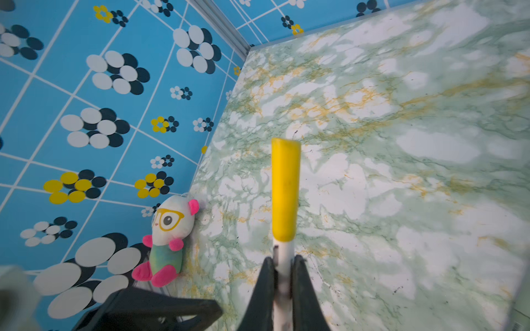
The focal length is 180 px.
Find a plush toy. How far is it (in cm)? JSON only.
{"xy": [174, 217], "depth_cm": 45.3}
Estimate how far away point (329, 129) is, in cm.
36.1
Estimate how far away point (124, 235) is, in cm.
52.7
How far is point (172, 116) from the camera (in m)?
0.545
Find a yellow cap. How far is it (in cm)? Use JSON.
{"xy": [286, 148], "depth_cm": 6.6}
